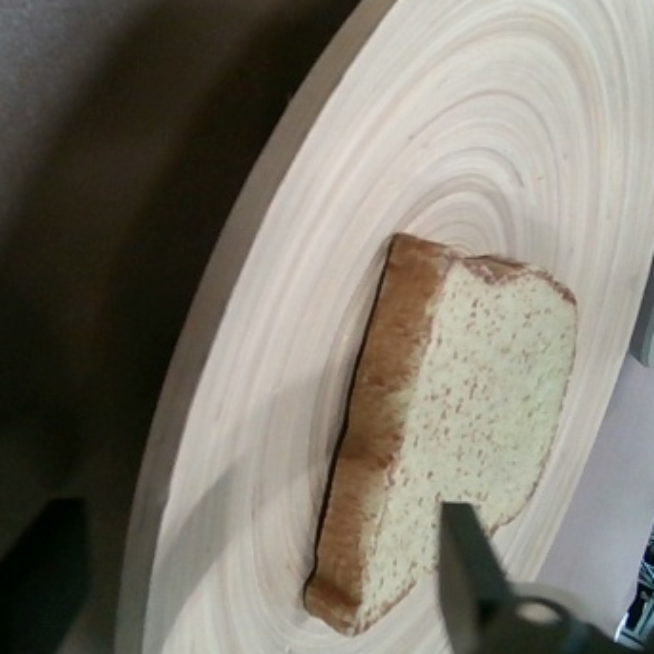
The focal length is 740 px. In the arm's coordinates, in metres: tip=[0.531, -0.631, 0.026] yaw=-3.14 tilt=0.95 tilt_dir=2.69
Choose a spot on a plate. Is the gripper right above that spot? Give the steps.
Plate: at (485, 111)
Where the gripper would land: (238, 542)
Error right in the image ~ 0.116 m
Error up in the image ~ 0.075 m
Image right, in the arm's axes = (cos(yaw), sin(yaw)) = (cos(-3.14), sin(-3.14)) = (-1.000, -0.002)
Image up, in the arm's axes = (-sin(yaw), cos(yaw)) = (0.002, -1.000)
Move = error right * image right + error up * image up = 0.116 * (-1.000, -0.002) + 0.075 * (0.002, -1.000) = (-0.116, -0.075) m
New position = tip + move = (0.531, -0.631) + (-0.116, -0.075) = (0.415, -0.706) m
Length of the move = sqrt((-0.116)**2 + (-0.075)**2) = 0.138 m
Lined up (within 0.02 m)? 0.138 >= 0.02, so no
